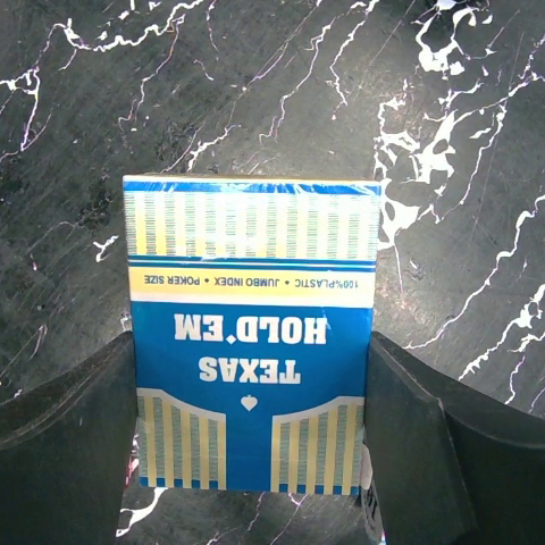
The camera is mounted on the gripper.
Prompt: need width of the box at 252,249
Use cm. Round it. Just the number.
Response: 6

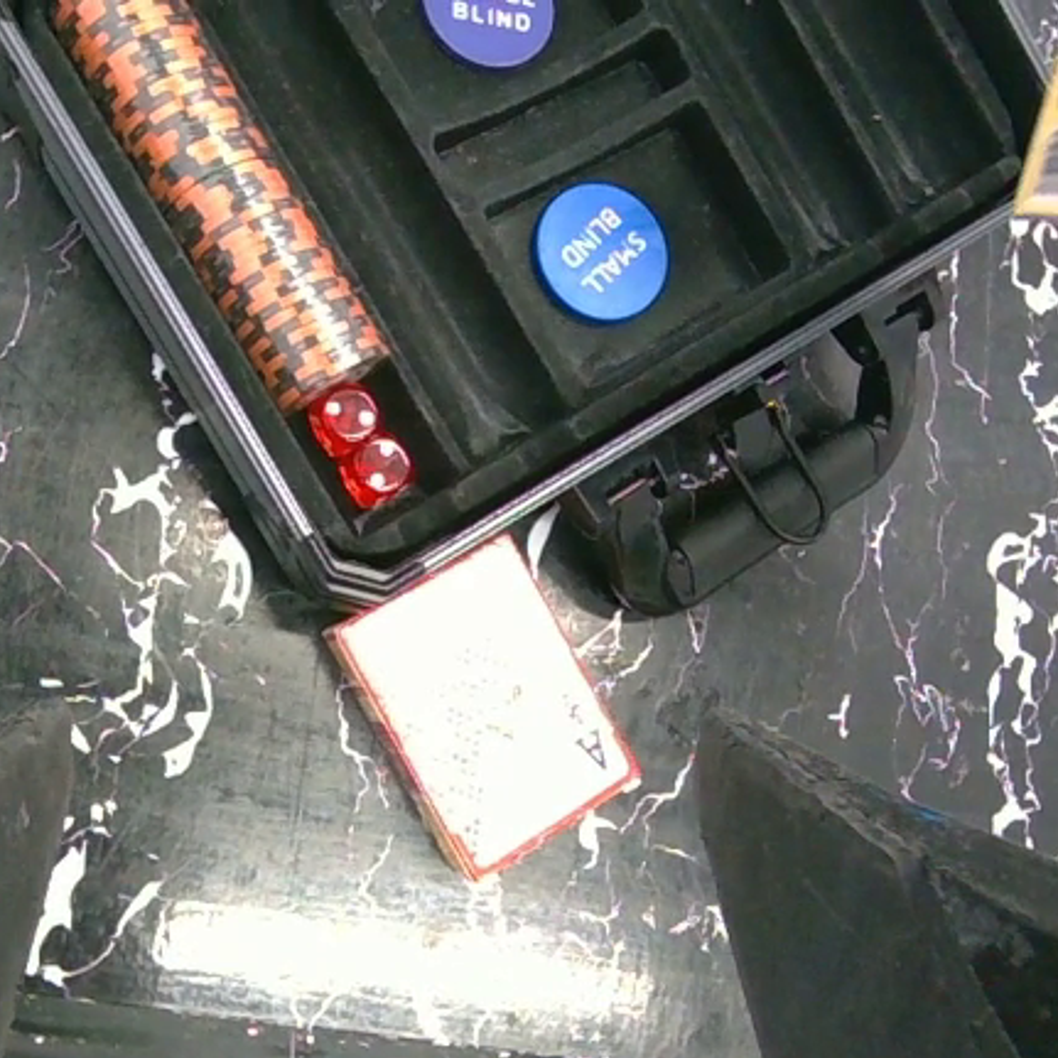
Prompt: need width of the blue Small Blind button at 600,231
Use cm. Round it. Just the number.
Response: 5

